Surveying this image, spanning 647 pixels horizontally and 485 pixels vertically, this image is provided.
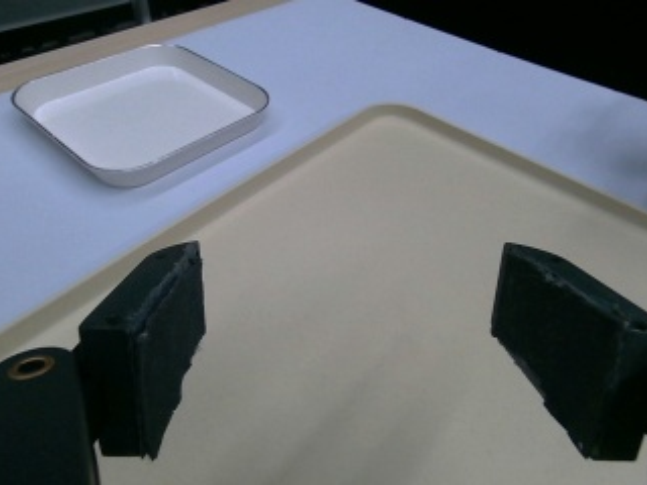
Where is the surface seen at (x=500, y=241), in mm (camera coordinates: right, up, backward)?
(113, 1, -284)

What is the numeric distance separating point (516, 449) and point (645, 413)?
5.69 inches

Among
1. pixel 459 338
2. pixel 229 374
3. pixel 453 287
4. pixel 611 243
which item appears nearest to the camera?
pixel 229 374

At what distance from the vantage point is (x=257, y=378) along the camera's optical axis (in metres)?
0.205

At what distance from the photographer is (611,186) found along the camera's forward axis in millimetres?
341

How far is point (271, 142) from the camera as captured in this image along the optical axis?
0.344 metres

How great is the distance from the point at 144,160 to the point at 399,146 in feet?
0.630

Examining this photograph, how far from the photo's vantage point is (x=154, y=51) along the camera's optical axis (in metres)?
0.399

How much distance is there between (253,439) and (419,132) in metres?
0.270

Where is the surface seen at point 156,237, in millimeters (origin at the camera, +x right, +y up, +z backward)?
(-94, 3, -245)

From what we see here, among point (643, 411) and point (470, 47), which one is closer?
point (643, 411)

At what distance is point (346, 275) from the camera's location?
252 millimetres

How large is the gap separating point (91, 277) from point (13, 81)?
0.309 m

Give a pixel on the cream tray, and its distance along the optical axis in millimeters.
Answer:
[368,263], 260 millimeters

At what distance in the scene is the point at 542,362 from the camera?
8.4 centimetres

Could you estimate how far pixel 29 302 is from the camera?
22.5cm

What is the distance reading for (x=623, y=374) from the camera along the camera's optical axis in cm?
6.9

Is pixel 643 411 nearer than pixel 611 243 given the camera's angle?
Yes
